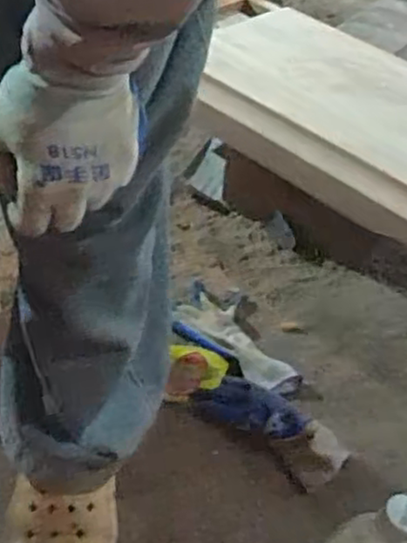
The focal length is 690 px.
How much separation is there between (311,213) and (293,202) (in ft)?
0.11

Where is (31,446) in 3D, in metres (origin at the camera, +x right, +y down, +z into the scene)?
(-0.162, 0.165, 0.655)

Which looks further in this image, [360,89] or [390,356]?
[360,89]

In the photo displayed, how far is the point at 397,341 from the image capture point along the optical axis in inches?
37.01

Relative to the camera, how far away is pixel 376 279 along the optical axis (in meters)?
1.04

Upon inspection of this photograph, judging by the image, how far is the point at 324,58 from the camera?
3.941 feet

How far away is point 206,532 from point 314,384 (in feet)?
0.76

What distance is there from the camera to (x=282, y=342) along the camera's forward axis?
93.7cm

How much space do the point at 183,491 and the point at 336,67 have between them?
76.3 cm

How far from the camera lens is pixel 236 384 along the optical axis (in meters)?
0.85

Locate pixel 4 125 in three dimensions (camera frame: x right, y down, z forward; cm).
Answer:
(-12.6, -9.3, 43.9)

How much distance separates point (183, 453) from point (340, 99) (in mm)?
650

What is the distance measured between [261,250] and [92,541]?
53.2cm

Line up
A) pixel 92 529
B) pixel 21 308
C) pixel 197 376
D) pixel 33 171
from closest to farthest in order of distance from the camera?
pixel 33 171 < pixel 21 308 < pixel 92 529 < pixel 197 376

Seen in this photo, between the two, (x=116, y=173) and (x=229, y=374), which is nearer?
(x=116, y=173)

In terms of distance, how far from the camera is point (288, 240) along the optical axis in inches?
41.69

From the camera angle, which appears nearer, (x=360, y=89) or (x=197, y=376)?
(x=197, y=376)

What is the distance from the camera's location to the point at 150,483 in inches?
30.33

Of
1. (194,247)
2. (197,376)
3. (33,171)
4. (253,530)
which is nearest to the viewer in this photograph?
(33,171)

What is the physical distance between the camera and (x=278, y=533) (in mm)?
731

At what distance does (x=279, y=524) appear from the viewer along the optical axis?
738 mm

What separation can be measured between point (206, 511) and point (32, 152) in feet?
1.56

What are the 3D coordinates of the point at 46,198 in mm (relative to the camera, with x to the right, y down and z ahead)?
(-99, -46, 438)
